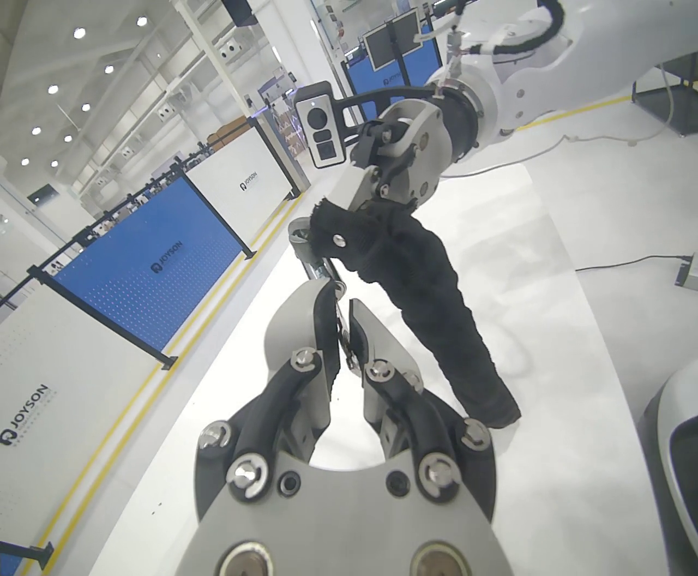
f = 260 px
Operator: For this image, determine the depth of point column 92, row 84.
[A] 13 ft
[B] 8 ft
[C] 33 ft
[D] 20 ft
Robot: A
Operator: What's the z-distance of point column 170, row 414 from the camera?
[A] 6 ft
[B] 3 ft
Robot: A
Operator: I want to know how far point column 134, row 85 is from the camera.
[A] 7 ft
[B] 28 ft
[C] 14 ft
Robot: C
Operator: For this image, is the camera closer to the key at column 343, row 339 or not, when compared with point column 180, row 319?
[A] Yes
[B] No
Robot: A
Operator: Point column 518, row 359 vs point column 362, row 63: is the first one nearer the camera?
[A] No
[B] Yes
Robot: B
